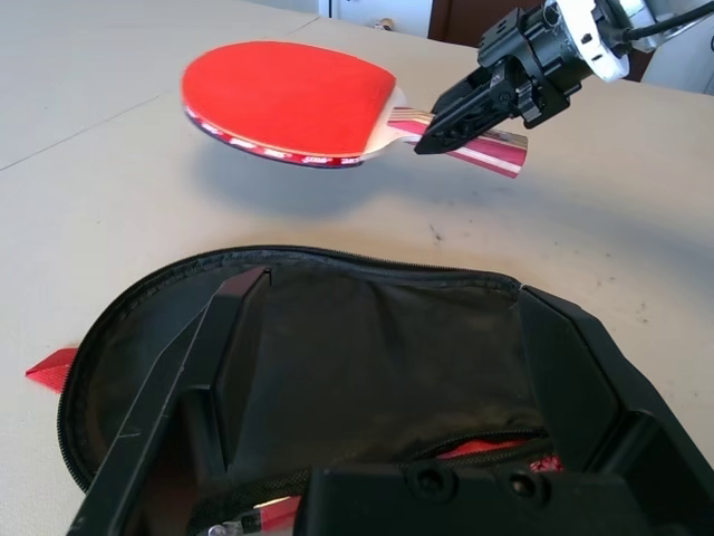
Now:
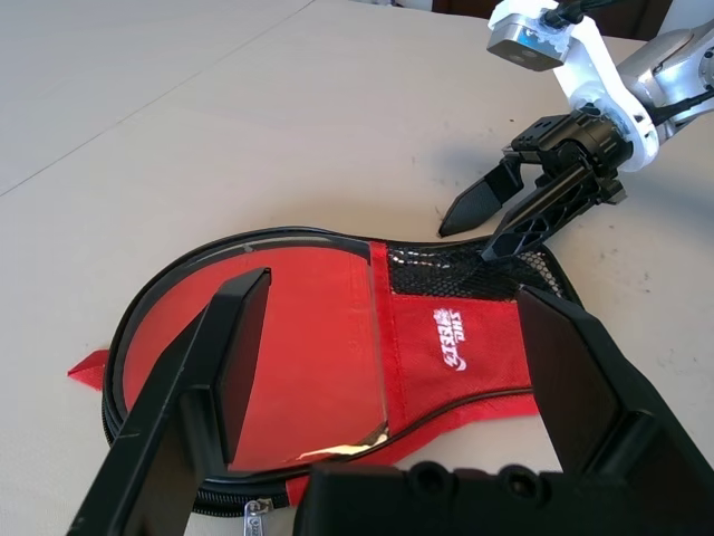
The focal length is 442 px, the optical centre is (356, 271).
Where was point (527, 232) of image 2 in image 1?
moved
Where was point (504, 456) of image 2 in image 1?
hidden
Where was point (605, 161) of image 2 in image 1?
moved
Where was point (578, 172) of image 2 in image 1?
moved
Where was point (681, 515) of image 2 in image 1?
on the gripper
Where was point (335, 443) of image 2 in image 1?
hidden
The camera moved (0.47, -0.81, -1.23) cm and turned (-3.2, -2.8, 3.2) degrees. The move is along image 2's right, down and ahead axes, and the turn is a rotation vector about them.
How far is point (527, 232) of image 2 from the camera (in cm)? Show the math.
Match in image 1: it moved, so can't triangulate
Depth ~ 26.9 cm
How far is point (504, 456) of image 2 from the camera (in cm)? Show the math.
Match in image 1: hidden, so can't triangulate
Depth ~ 23.0 cm
